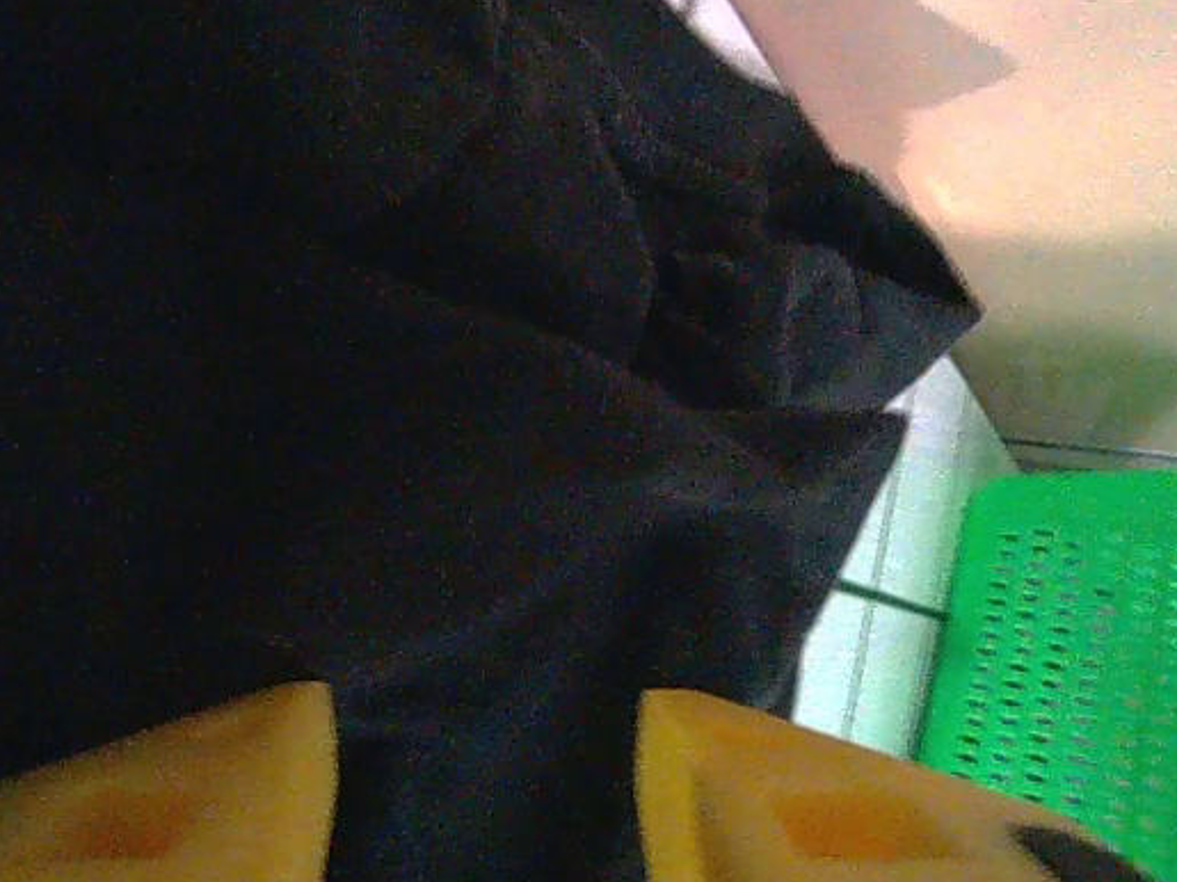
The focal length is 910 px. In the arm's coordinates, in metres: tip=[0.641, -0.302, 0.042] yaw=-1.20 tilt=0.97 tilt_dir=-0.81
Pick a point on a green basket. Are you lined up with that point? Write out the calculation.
Green basket: at (1066, 704)
Where the gripper would land if lowered straight down: (399, 698)
Gap right in the image ≈ 0.321 m
Gap up in the image ≈ -0.116 m
Image right, in the arm's axes = (cos(yaw), sin(yaw)) = (cos(-1.20), sin(-1.20)) = (0.362, -0.932)
Image up, in the arm's axes = (-sin(yaw), cos(yaw)) = (0.932, 0.362)
Move = gap right · image right + gap up · image up = 0.321 · (0.362, -0.932) + (-0.116) · (0.932, 0.362) = (0.008, -0.341) m
New position = tip + move = (0.641, -0.302) + (0.008, -0.341) = (0.649, -0.643) m
Distance to move = √(0.008² + (-0.341)²) = 0.341 m
Lined up (within 0.02 m)? 0.341 ≥ 0.02, so no
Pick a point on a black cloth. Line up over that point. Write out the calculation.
Black cloth: at (284, 279)
Where the gripper would land if lowered straight down: (399, 698)
Gap right in the image ≈ -0.012 m
Gap up in the image ≈ 0.046 m
Image right, in the arm's axes = (cos(yaw), sin(yaw)) = (cos(-1.20), sin(-1.20)) = (0.362, -0.932)
Image up, in the arm's axes = (-sin(yaw), cos(yaw)) = (0.932, 0.362)
Move = gap right · image right + gap up · image up = -0.012 · (0.362, -0.932) + 0.046 · (0.932, 0.362) = (0.039, 0.028) m
New position = tip + move = (0.641, -0.302) + (0.039, 0.028) = (0.680, -0.274) m
Distance to move = √(0.039² + 0.028²) = 0.048 m
Lined up already (within 0.02 m)? 0.048 ≥ 0.02, so no
